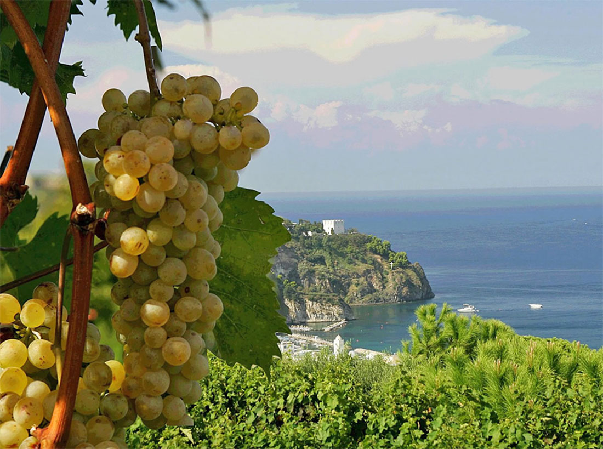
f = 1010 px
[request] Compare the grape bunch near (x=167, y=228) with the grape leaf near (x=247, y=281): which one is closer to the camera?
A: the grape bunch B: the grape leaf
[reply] A
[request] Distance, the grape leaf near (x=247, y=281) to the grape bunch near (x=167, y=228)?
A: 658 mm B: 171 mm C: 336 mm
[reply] B
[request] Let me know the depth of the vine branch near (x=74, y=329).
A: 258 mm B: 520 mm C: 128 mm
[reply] B
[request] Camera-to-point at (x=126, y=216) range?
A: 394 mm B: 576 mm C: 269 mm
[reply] B
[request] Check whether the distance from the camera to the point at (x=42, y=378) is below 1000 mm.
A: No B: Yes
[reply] B
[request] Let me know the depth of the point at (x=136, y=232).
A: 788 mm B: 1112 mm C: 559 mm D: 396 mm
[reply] C
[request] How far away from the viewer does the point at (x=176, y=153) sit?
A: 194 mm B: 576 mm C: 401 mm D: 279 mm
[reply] B
